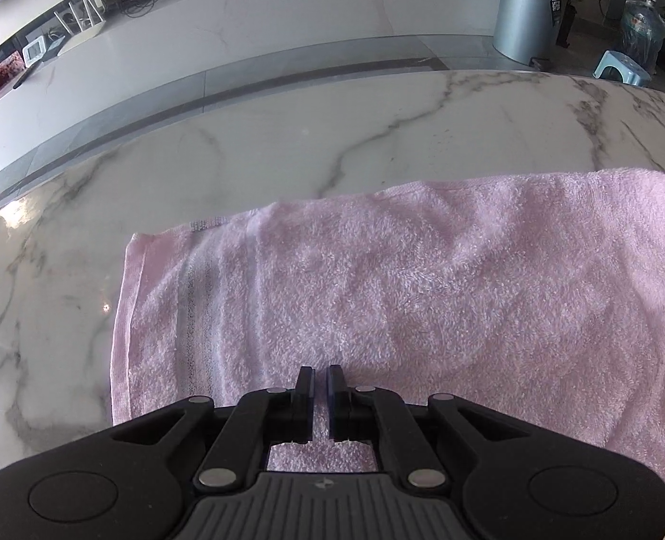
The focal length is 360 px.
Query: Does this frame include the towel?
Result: Yes.
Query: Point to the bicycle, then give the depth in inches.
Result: No bicycle in this image.
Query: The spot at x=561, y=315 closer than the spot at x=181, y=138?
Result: Yes.
